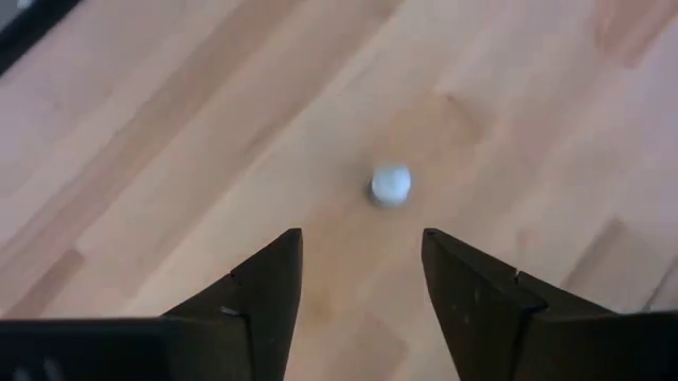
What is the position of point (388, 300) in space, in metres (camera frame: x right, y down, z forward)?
(0.028, 0.061, 0.191)

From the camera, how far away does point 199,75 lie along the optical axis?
20.0 cm

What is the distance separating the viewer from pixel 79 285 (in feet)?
0.60

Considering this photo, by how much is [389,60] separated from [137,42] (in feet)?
0.49

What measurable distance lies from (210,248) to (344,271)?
0.247 feet

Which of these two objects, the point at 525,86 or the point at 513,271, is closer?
the point at 513,271

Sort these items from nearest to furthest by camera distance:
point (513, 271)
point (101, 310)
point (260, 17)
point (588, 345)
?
point (588, 345), point (513, 271), point (101, 310), point (260, 17)

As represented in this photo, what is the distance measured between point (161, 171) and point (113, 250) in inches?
1.94

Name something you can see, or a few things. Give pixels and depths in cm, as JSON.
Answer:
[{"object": "bottle", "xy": [391, 185], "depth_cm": 15.8}]

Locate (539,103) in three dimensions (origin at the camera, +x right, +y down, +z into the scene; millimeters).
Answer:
(123, -52, 209)

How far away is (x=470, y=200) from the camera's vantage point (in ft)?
0.66

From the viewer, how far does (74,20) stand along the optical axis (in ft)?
0.65

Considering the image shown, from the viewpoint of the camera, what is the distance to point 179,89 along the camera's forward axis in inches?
7.81

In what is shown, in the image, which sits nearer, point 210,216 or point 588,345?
point 588,345

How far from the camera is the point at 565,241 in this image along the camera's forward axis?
0.655 feet

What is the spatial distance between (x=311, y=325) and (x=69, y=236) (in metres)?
0.14

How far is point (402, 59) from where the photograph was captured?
207 millimetres

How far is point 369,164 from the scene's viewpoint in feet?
0.65
